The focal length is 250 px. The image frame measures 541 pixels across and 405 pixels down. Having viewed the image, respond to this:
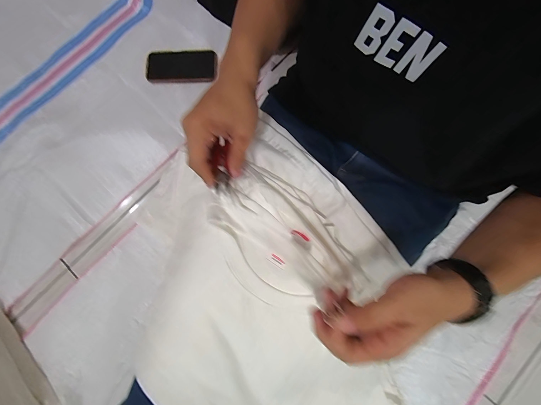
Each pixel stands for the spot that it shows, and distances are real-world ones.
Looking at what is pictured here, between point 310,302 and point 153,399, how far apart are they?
0.829ft

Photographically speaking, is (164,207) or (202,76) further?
(202,76)

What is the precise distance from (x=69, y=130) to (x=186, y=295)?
505mm

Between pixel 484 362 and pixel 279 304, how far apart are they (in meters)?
0.45

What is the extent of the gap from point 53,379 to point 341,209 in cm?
62.0

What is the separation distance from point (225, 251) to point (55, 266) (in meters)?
0.43

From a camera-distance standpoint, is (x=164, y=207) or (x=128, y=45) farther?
(x=128, y=45)

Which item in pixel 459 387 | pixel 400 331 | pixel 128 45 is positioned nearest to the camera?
pixel 400 331

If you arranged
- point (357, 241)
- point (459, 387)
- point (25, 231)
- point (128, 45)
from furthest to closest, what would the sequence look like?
point (128, 45) > point (25, 231) > point (459, 387) > point (357, 241)

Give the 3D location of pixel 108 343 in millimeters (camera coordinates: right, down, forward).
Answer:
(-322, 282, 488)

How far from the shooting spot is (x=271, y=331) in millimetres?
349

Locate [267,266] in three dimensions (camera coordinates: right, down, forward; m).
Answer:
(-0.004, 0.090, 0.341)

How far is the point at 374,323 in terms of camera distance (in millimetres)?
219

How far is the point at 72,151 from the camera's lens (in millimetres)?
543

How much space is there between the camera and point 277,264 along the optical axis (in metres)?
0.34

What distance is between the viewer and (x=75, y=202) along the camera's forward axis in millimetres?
541

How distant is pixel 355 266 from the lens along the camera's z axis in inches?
13.01

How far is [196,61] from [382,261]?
0.59 meters

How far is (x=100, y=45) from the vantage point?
616 millimetres

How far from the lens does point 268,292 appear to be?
0.34 metres

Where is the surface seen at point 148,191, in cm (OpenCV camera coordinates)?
(-27.0, -2.5, 54.6)

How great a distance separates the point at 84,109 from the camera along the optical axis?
1.889 ft

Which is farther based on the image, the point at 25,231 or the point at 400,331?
the point at 25,231
